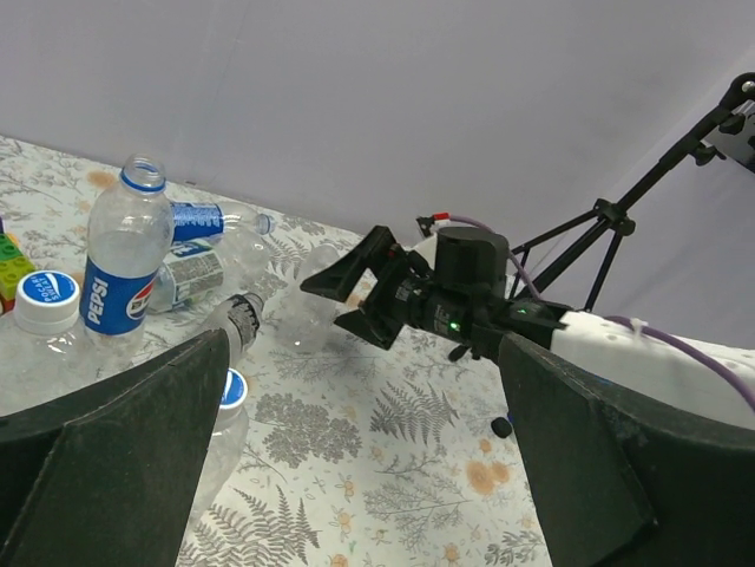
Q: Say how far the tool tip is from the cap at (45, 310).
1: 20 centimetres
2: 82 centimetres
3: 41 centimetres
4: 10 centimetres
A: 1
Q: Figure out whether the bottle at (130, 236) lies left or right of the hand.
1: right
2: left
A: 2
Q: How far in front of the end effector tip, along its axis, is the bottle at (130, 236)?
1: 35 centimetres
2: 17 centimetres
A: 2
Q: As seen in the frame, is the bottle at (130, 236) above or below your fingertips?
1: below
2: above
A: 2
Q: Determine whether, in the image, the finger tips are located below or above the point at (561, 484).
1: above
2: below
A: 1
